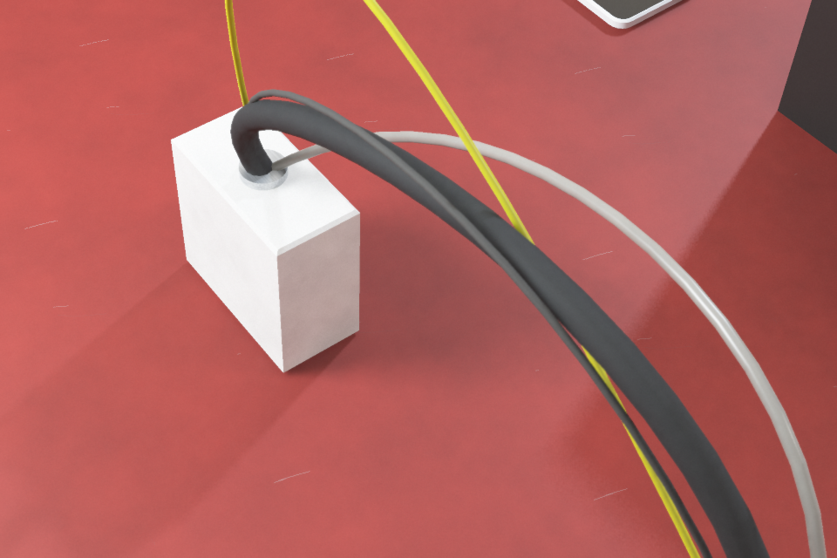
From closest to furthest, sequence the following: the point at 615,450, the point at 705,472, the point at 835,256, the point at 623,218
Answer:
the point at 705,472 → the point at 623,218 → the point at 615,450 → the point at 835,256

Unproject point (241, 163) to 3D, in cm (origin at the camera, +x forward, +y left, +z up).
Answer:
(71.8, 8.9, 5.8)

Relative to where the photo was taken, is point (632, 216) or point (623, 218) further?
point (632, 216)

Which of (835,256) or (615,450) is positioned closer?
(615,450)

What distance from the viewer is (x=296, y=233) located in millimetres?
706

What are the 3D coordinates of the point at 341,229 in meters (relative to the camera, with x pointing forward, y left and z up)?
(0.718, 0.039, 0.025)

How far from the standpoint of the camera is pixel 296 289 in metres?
0.727

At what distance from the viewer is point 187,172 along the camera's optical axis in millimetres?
750

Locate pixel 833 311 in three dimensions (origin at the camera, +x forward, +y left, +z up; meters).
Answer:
(0.816, -0.238, -0.019)

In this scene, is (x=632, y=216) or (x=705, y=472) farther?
(x=632, y=216)

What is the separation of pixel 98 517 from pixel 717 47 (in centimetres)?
52.1

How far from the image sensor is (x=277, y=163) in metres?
0.724

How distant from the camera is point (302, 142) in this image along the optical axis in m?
0.889

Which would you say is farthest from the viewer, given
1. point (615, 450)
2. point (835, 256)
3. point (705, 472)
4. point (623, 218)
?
point (835, 256)

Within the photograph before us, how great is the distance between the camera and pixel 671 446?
0.470 m

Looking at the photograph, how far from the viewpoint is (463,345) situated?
2.591ft

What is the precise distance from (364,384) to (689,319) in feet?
0.623

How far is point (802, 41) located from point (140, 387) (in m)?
0.452

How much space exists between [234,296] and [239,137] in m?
0.125

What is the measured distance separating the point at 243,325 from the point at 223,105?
18.2cm

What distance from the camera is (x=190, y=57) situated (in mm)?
937

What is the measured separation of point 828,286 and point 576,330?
39.7 cm

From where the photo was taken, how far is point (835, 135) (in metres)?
0.894
